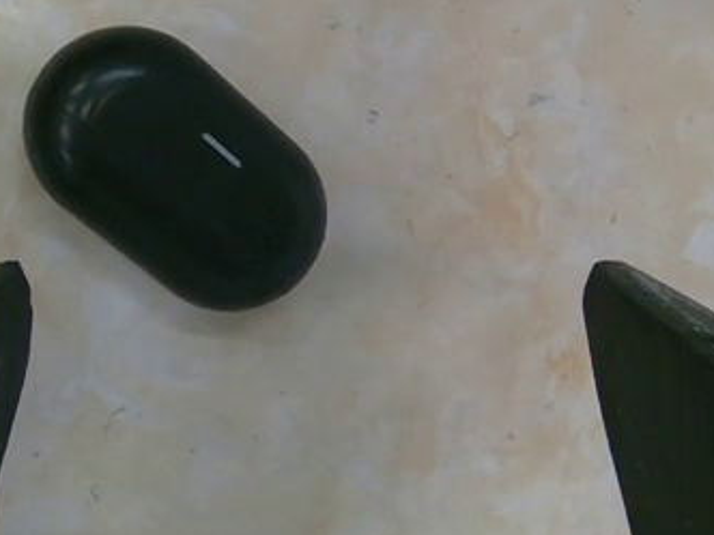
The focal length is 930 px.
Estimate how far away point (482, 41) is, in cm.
22.7
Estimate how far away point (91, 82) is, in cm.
17.1
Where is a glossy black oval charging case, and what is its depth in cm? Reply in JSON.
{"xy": [162, 160], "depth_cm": 17.5}
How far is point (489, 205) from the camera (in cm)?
23.2
